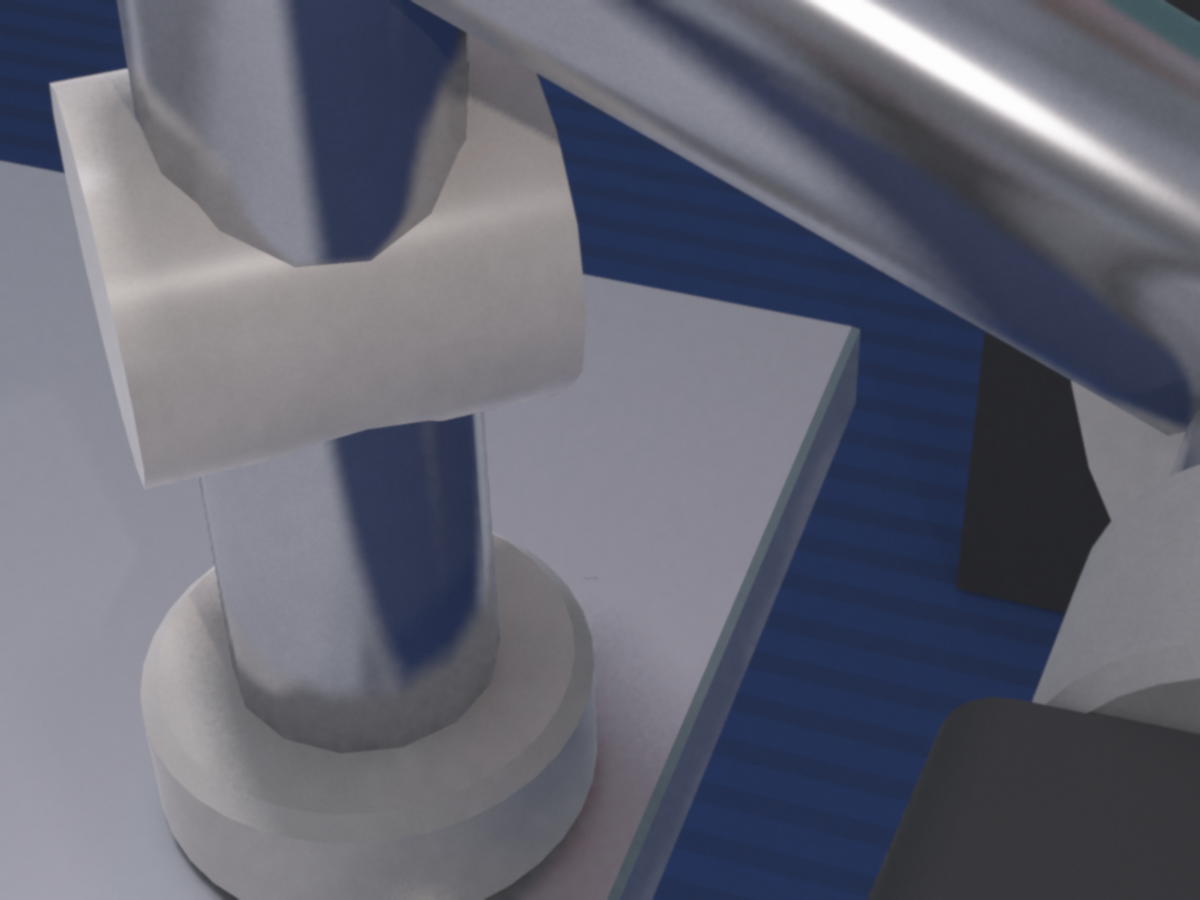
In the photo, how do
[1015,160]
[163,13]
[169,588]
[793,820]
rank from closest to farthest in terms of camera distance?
[1015,160] < [163,13] < [169,588] < [793,820]

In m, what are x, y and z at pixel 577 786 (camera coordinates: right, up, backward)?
(-0.005, -0.071, -0.493)

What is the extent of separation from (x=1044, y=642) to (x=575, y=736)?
1.099m

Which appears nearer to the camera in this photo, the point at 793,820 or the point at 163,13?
the point at 163,13

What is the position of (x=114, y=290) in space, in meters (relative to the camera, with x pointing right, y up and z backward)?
(-0.079, 0.026, -0.380)

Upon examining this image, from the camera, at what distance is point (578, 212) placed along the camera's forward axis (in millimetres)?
1912

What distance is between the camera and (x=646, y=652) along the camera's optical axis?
0.540 m

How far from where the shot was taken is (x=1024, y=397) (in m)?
1.450

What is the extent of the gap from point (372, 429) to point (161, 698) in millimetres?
100

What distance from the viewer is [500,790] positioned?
468 millimetres

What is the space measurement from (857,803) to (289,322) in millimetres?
1098

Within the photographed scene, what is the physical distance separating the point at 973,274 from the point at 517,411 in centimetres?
27.5

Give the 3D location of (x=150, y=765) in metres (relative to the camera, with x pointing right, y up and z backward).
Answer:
(-0.099, -0.070, -0.518)

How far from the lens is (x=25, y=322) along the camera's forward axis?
0.637m

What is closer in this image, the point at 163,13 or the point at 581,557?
the point at 163,13

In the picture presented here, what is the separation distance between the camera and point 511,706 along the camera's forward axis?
481mm

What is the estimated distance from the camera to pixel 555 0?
1.063ft

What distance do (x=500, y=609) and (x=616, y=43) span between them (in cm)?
19.9

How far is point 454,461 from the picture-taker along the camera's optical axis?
1.439 ft

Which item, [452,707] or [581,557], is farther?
[581,557]

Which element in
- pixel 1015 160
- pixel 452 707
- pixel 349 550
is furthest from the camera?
pixel 452 707

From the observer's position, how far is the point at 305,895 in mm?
473

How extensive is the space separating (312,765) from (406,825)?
2.4 centimetres
